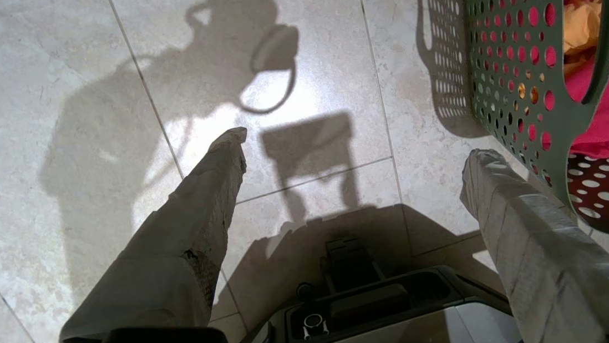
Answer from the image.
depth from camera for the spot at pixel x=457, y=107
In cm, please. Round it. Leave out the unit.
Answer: 66
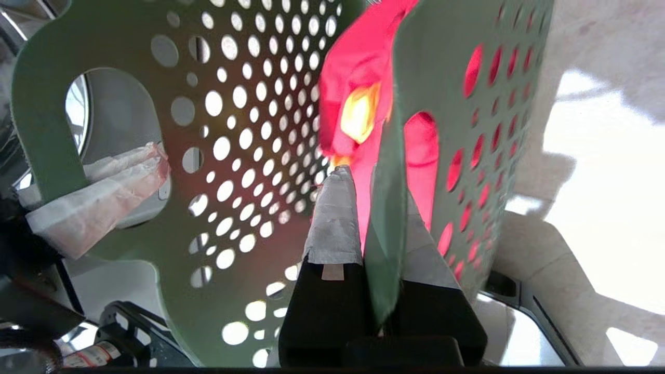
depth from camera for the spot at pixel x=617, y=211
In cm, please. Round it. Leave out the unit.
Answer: 55
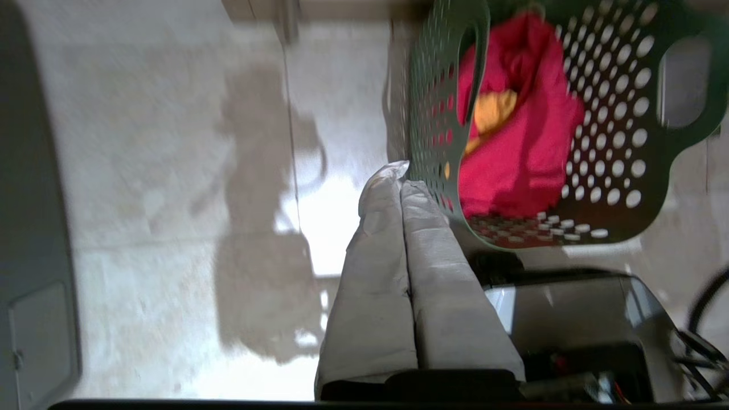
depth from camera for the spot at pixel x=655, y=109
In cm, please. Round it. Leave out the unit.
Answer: 48
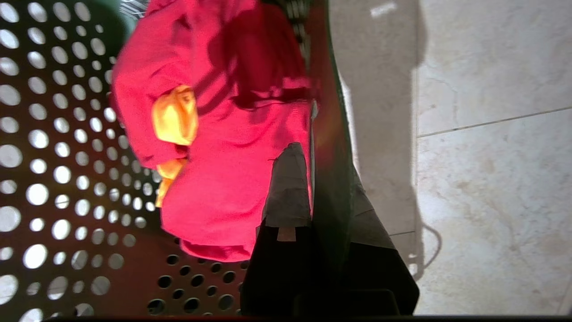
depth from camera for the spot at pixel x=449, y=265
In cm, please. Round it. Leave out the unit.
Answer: 62
